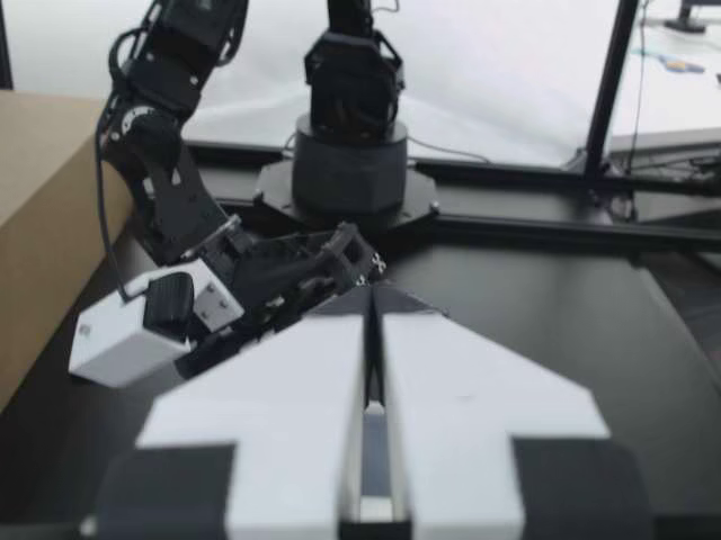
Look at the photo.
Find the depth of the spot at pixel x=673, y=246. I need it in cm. 77.5 cm
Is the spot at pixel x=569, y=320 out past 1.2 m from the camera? no
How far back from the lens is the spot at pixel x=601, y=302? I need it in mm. 672 mm
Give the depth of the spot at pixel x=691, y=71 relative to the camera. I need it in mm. 1447 mm
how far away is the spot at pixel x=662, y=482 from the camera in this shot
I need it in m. 0.479 m
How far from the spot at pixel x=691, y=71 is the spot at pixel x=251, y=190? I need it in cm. 103.7 cm
